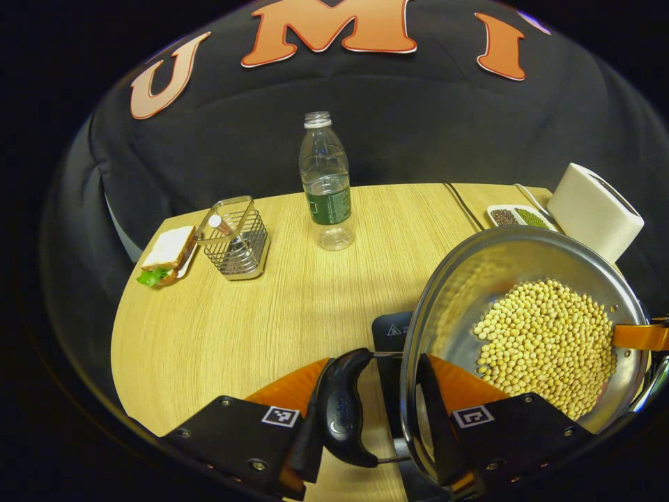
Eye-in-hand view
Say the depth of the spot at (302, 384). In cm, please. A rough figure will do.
10

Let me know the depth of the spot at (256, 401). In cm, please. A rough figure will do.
8

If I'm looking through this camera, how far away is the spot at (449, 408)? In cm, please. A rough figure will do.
6

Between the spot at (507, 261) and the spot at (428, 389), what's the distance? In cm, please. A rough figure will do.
16

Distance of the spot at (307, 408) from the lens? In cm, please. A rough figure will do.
7

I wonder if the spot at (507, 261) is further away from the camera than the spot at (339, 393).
Yep

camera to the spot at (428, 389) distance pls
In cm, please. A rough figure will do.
8

